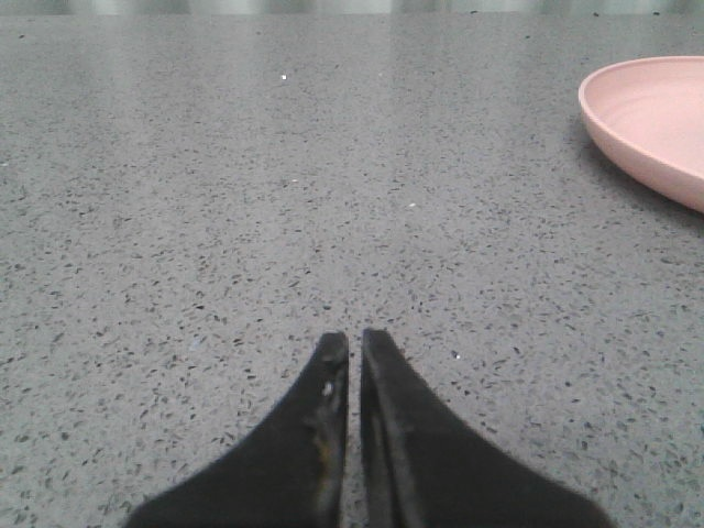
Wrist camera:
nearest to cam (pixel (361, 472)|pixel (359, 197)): pixel (361, 472)
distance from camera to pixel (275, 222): 24 centimeters
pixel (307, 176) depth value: 28 centimeters
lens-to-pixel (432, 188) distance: 27 centimeters
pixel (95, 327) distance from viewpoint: 19 centimeters
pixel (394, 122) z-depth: 34 centimeters
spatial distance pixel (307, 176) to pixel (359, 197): 3 centimeters
